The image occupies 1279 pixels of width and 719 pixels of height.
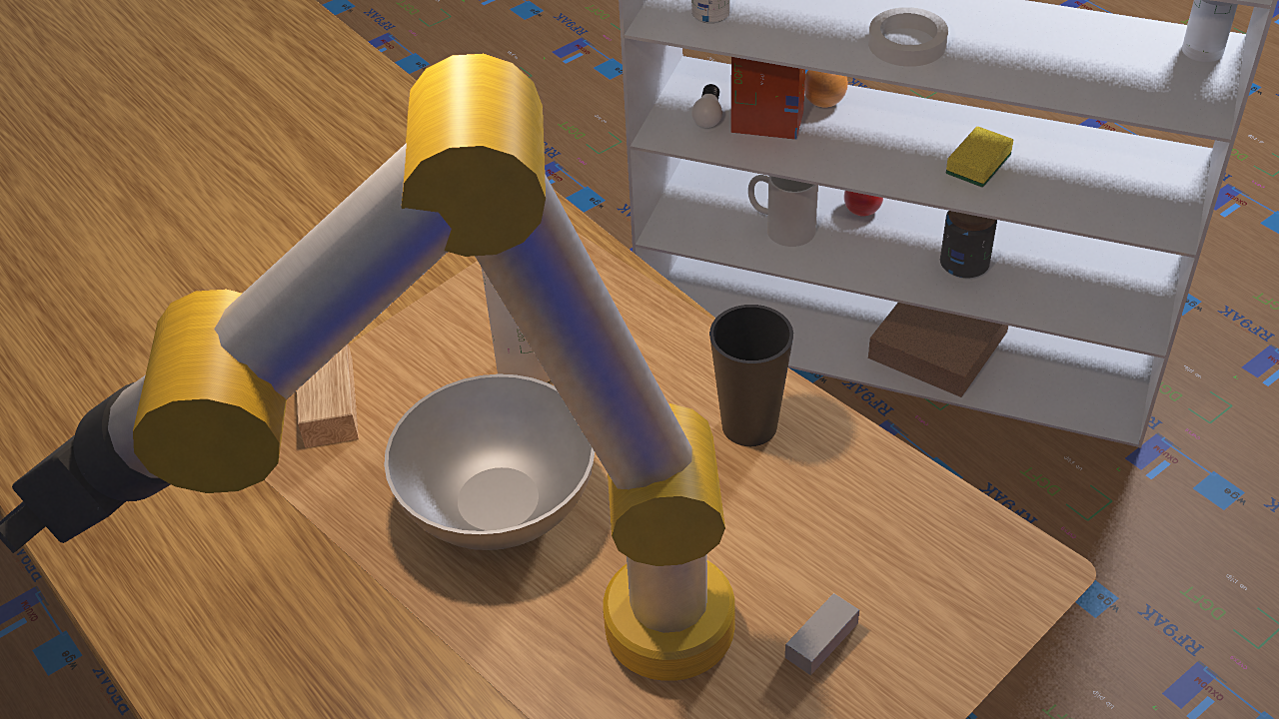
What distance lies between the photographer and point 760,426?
121.8cm

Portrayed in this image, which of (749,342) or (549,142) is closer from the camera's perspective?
(749,342)

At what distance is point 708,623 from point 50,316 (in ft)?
2.30

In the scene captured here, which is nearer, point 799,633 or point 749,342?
point 799,633

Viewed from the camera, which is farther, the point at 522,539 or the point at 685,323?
the point at 685,323

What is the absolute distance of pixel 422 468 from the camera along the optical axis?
3.947ft

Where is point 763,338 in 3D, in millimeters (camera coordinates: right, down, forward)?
(100, -17, 1213)

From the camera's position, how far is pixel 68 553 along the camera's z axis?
118.7 centimetres

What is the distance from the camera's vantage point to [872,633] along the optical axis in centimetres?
110.6

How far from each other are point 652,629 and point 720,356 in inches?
8.70

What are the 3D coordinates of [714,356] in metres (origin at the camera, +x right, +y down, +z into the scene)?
(0.059, -0.003, 1.175)

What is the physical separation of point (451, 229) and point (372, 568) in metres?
0.46

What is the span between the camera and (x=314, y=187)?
1496 mm

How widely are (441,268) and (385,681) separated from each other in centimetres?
44.5

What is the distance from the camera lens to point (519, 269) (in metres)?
0.81

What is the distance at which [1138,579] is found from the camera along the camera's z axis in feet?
6.92

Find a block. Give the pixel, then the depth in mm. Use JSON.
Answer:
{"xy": [821, 633], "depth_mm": 1086}

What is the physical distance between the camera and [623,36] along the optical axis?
81.74 inches
